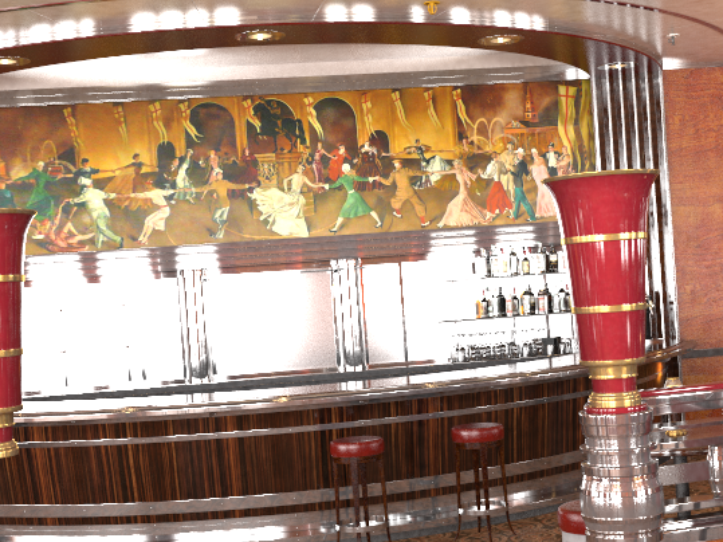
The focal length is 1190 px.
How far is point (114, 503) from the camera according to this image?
8.12 meters

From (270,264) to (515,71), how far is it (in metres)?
2.92

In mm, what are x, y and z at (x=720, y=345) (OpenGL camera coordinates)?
(3378, -699, -11028)

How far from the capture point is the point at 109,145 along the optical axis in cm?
1084

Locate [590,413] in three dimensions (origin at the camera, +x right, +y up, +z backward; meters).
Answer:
(0.75, -0.46, -3.82)

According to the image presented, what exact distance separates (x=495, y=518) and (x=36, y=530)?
127 inches

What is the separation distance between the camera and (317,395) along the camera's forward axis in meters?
7.85

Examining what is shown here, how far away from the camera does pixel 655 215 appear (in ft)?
36.1

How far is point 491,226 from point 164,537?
4.53m

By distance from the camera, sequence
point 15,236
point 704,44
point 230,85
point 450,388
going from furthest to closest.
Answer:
point 230,85 > point 704,44 > point 450,388 > point 15,236

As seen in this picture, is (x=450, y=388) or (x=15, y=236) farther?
(x=450, y=388)

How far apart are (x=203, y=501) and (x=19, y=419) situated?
1.33 metres

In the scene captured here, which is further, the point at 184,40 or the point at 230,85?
the point at 230,85

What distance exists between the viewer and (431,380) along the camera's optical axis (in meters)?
8.21

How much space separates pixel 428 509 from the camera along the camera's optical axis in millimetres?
8281

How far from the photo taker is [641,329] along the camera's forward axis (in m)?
3.80

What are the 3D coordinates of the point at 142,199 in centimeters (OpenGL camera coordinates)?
(-197, 64, -1086)

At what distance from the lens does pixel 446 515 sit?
820 centimetres

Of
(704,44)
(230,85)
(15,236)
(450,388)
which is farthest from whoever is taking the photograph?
(230,85)

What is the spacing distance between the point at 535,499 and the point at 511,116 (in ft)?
13.4

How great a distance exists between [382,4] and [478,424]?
2.89 meters

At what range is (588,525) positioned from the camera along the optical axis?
3834 millimetres
